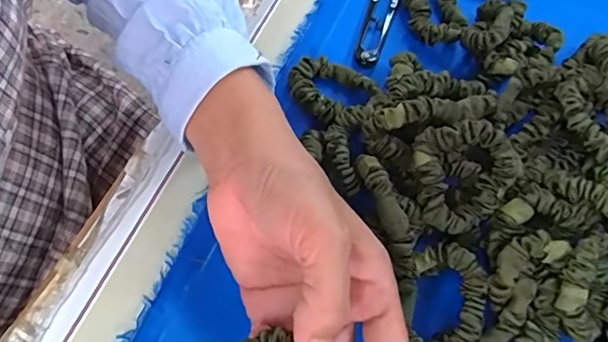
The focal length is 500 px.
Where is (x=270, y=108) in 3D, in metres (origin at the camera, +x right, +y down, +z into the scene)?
(-0.019, -0.033, 0.265)

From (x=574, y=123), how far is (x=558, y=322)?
0.402 feet

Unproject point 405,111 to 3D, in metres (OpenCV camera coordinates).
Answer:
(0.062, -0.037, 0.313)

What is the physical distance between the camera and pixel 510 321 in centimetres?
30.6

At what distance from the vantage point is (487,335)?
30.4 centimetres

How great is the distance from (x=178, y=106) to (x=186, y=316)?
128 mm

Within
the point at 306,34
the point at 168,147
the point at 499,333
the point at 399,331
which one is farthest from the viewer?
the point at 306,34

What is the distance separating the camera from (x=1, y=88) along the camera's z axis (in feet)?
0.858

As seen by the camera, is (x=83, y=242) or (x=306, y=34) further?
(x=306, y=34)

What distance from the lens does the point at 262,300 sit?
10.40 inches

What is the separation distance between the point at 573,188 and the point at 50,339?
0.323 meters

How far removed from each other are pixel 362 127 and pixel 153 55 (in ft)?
0.457

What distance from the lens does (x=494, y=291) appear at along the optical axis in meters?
0.307

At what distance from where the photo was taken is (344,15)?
1.306ft

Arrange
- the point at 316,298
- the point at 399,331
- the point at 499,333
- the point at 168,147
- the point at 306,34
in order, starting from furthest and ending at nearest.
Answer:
the point at 306,34 → the point at 168,147 → the point at 499,333 → the point at 399,331 → the point at 316,298

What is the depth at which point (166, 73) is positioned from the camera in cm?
28.7

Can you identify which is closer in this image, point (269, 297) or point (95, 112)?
point (269, 297)

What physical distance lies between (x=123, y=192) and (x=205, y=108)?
0.102 m

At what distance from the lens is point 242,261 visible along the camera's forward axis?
0.264m

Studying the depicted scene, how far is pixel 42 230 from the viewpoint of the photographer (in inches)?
14.75

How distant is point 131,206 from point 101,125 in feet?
0.426

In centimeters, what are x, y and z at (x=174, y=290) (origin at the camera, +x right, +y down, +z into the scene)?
(-8.1, 7.3, 31.1)

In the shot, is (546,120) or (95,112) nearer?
(546,120)
